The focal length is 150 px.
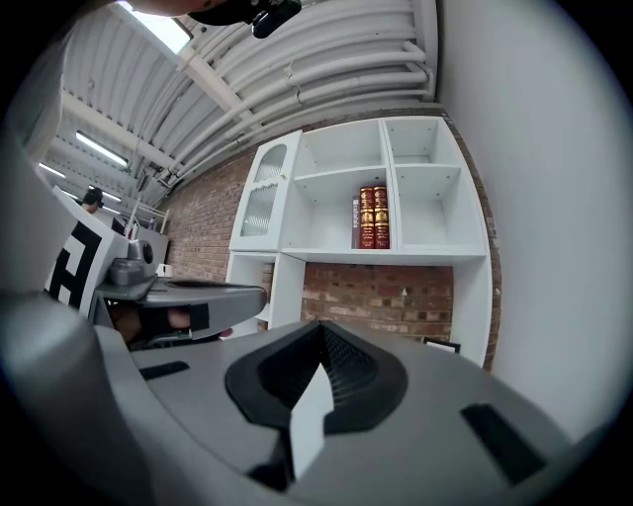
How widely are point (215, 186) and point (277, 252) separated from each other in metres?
1.666

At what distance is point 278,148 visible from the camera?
0.705m

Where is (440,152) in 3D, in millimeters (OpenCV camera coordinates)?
(558, -458, 506)

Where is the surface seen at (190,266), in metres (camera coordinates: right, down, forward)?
(-1.416, 0.163, 1.338)

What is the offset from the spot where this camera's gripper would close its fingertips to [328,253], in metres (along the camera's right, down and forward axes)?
(0.037, -0.046, 0.391)

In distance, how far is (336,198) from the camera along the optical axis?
71.6 centimetres

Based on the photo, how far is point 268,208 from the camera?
62.5 cm

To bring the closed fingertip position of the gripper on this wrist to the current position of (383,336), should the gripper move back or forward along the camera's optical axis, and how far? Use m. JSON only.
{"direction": "back", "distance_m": 0.026}

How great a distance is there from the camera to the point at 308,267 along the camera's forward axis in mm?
831

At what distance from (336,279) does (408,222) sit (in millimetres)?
447

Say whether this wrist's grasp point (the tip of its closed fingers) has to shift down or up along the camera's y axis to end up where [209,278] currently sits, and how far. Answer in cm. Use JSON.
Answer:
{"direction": "down", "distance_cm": 18.8}

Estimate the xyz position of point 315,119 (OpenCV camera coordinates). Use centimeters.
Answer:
(-4.5, -121.4, 111.0)

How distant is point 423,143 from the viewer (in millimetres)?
581

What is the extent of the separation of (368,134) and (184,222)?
2.377m

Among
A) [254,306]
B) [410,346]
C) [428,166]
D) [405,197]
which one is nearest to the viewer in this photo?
[410,346]

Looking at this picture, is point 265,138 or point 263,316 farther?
point 265,138

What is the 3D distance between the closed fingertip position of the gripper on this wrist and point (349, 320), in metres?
0.670

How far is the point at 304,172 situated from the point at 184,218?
2.099 metres

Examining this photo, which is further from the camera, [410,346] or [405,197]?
[405,197]

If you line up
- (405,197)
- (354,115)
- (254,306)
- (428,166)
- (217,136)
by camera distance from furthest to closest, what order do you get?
(217,136) → (354,115) → (405,197) → (428,166) → (254,306)

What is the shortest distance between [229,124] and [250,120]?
14.68 inches

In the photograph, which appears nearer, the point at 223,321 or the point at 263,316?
the point at 223,321

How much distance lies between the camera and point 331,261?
0.689 m

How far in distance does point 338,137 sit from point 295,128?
883 millimetres

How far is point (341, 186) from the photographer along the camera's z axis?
621 millimetres

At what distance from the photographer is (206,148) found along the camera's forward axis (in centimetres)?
136.7

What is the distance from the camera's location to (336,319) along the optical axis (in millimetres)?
715
